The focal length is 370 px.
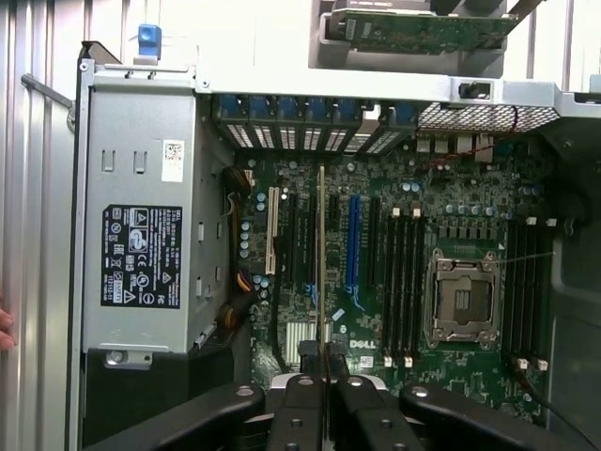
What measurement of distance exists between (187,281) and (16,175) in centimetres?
29.3

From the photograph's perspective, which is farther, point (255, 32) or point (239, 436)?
point (255, 32)

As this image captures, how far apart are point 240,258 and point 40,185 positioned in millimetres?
229

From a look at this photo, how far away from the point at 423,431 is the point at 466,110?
0.265 meters

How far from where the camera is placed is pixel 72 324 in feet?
0.747

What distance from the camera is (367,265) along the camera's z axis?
1.226 feet

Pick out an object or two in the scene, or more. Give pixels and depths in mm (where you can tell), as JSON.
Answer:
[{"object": "motherboard", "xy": [451, 188], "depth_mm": 377}, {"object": "ram", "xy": [322, 263]}]

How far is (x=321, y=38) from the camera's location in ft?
1.157

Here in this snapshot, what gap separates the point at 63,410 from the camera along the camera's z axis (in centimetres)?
39.0

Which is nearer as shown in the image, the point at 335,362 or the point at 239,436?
the point at 239,436

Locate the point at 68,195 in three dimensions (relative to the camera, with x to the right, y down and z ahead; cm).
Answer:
(-24.6, -3.6, 38.9)

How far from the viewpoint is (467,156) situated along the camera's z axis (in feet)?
1.178

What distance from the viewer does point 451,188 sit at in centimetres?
37.7

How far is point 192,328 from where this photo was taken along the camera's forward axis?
0.803ft

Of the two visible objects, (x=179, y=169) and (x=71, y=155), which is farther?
(x=71, y=155)

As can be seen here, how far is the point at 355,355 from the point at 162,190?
0.840 ft

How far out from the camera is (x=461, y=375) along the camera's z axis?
0.379 metres

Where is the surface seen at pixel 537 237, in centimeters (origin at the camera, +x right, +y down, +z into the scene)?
(24.4, 0.7, 37.6)
